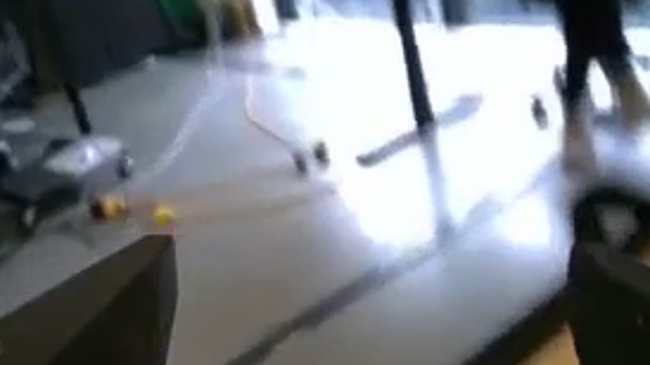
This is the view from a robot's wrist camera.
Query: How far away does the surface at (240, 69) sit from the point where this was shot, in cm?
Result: 448.9 cm
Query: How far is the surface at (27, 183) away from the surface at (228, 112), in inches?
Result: 43.9 in
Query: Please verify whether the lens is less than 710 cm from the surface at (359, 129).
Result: Yep
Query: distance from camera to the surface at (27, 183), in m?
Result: 3.105 m
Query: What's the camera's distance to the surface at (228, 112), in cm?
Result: 386.5 cm
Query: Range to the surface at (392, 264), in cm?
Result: 229.1 cm
